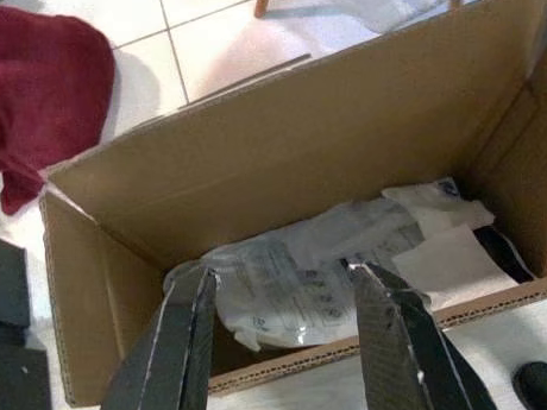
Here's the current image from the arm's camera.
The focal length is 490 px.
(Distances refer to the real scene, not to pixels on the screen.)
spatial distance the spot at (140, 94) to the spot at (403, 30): 26.2 in
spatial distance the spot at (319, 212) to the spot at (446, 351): 21.2 in
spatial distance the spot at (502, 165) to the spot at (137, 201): 15.1 in
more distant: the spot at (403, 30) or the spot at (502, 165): the spot at (502, 165)
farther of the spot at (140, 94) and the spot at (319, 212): the spot at (140, 94)
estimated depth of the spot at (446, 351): 3.1 in
